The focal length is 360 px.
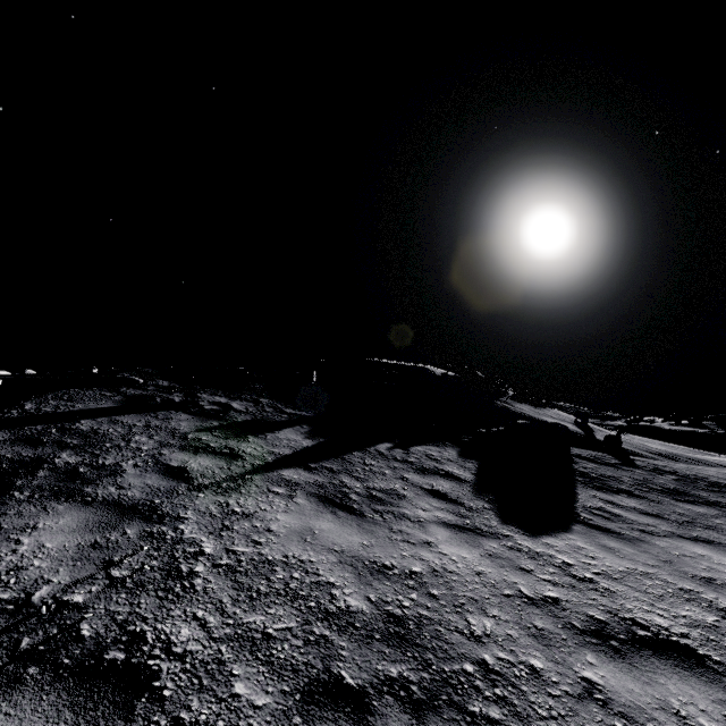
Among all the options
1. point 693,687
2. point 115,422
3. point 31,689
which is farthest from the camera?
point 115,422

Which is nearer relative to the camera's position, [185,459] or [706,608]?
[706,608]

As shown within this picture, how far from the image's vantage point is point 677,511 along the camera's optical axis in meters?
7.20

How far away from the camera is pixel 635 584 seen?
4031 mm

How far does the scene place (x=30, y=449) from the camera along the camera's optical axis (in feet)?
17.1

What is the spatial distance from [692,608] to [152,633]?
16.4 feet

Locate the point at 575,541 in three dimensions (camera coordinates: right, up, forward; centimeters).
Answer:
(297, -250, 507)

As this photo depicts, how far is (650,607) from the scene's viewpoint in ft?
11.8

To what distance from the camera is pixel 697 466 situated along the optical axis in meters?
13.9

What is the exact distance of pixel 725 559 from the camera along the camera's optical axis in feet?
16.6

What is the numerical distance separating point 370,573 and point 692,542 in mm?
5503

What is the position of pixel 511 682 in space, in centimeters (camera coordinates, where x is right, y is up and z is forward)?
(101, -218, 248)

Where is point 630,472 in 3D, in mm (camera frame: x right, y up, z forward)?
(7313, -2997, 9938)

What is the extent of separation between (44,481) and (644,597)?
6.96 metres

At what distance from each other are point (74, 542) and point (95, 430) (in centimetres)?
356

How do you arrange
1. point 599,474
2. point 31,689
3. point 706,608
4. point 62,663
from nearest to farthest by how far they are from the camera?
point 31,689 < point 62,663 < point 706,608 < point 599,474

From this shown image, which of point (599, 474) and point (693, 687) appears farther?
point (599, 474)

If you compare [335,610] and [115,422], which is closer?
[335,610]

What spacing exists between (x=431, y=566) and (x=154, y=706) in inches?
101

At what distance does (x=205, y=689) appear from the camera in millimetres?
2170

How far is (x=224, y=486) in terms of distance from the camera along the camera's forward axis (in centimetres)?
512

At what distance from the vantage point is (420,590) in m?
3.35

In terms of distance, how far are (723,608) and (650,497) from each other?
4.73 metres
